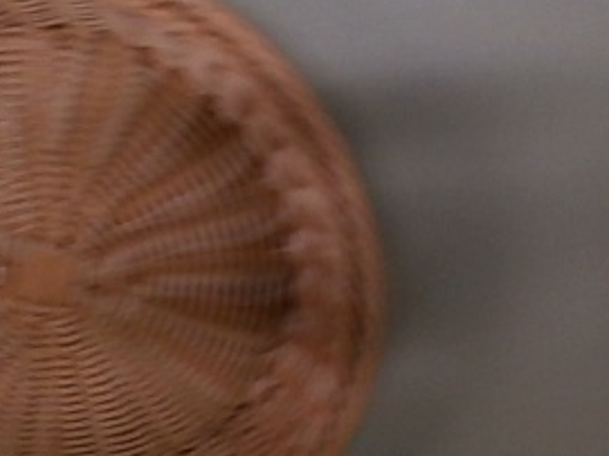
**distance camera the basket located at 23,268
Reply in plain English.**
I'd estimate 40.3 cm.

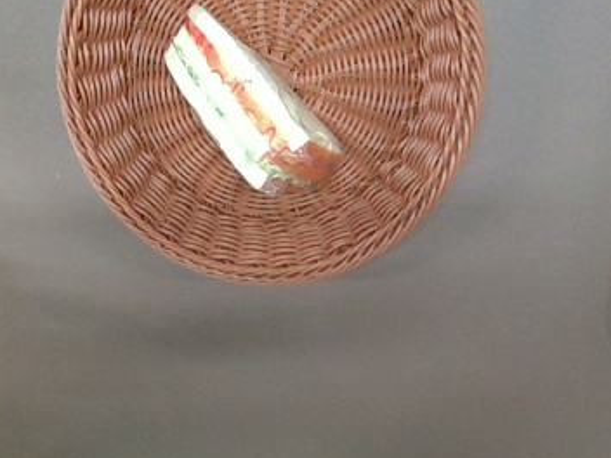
**distance camera the sandwich located at 247,99
Reply in plain English.**
I'd estimate 43.5 cm.

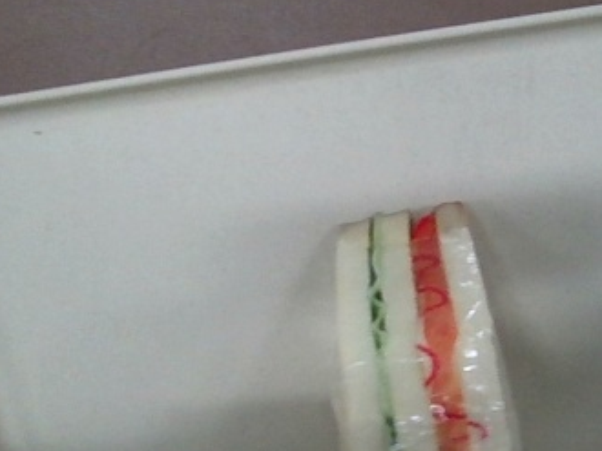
**distance camera the sandwich located at 427,444
Reply in plain English.**
I'd estimate 20.7 cm.

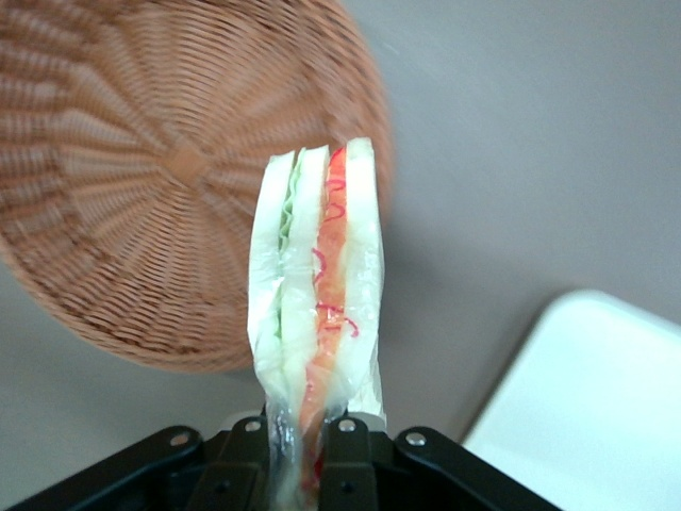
**distance camera the basket located at 139,181
Reply in plain English.**
I'd estimate 31.7 cm.

